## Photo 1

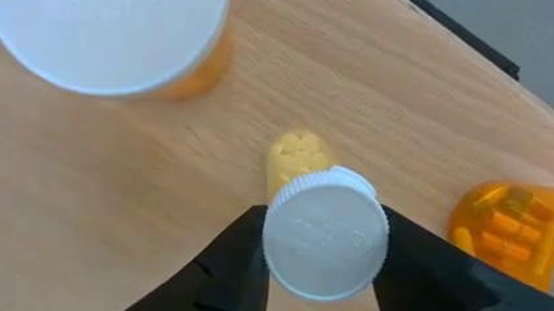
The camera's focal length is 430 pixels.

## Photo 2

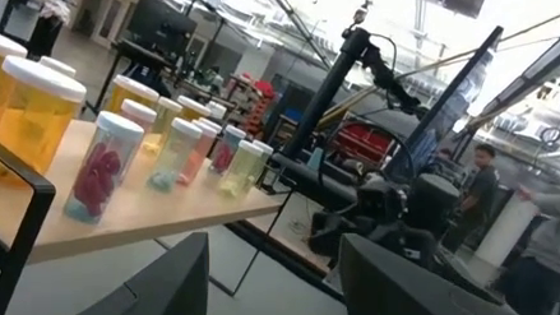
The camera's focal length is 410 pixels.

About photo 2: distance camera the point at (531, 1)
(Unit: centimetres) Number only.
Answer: 304.7
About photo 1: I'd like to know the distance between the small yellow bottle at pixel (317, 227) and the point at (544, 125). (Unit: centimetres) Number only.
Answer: 11.2
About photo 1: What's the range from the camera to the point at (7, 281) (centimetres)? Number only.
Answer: 14.8
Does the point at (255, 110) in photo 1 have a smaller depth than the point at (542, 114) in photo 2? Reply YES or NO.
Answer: YES
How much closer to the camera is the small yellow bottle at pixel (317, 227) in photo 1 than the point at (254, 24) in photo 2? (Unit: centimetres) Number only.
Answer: 361.9
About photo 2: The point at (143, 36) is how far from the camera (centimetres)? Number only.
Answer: 381.6
